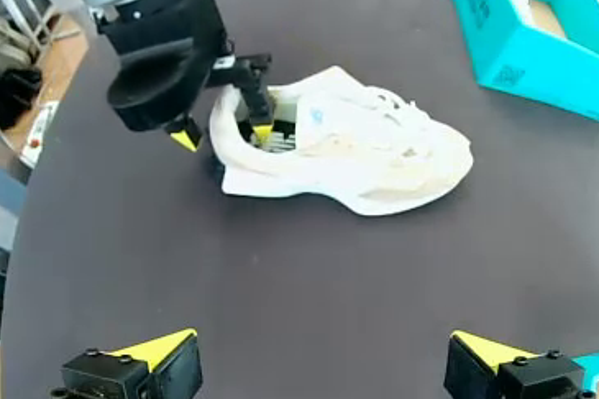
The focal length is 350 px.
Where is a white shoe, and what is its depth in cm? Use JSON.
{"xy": [370, 151], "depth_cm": 31.4}
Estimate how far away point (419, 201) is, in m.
0.37
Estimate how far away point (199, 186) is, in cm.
37.8
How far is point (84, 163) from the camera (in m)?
0.37
